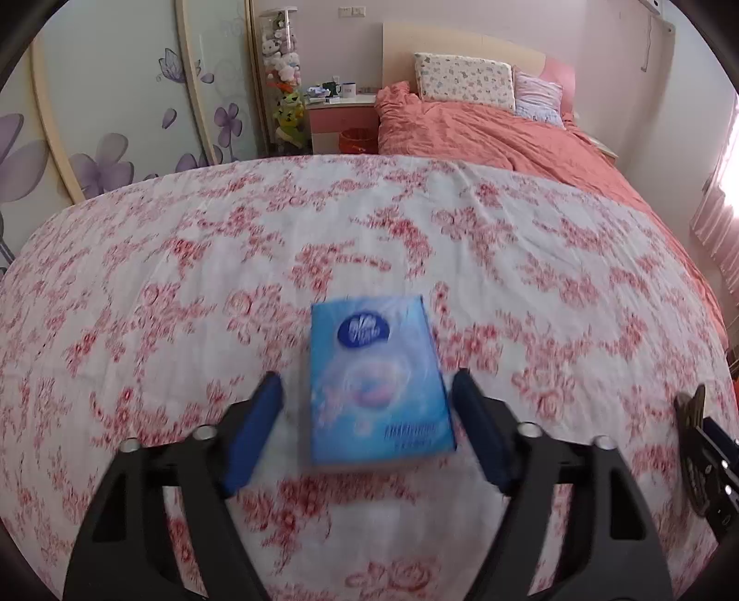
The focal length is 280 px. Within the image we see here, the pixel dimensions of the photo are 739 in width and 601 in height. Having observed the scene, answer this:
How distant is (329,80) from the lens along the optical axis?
5.015 ft

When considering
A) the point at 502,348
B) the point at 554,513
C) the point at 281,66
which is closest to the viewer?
the point at 554,513

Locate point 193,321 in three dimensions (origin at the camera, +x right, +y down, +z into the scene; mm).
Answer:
(-100, 11, 142)

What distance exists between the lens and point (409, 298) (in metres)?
0.127

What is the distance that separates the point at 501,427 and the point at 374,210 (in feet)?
0.560

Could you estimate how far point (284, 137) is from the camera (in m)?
1.722

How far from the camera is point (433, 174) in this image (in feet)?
0.788

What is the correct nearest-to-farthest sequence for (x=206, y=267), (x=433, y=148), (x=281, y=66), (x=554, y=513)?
(x=554, y=513) < (x=206, y=267) < (x=433, y=148) < (x=281, y=66)

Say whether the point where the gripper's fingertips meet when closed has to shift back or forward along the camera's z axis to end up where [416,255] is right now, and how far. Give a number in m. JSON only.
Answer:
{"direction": "forward", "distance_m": 0.043}

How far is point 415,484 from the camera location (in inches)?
3.77

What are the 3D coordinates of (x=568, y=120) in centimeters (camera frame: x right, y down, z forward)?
(149.9, -135.3, 140.2)

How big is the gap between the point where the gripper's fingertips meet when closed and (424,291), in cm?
5.8

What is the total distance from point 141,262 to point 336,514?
0.729 ft

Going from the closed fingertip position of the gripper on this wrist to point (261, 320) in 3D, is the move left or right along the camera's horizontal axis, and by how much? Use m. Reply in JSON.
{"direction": "left", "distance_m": 0.056}

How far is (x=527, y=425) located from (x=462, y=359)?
0.059m

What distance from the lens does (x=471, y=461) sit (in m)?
0.100

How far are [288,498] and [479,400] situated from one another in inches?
3.26

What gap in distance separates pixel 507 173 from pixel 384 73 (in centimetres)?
178.2

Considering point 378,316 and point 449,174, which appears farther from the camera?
point 449,174

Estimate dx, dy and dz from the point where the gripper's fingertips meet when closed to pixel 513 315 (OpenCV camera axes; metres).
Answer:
(0.083, -0.027, 0.016)

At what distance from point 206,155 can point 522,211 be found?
1.513m

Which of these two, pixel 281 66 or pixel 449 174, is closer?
pixel 449 174

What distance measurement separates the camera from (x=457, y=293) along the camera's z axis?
0.511 ft

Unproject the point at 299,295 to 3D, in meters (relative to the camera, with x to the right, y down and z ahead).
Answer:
(-0.037, -0.004, 0.154)

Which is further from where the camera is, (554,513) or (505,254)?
(505,254)

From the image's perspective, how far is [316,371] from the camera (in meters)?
0.105

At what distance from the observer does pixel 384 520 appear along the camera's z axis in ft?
0.283
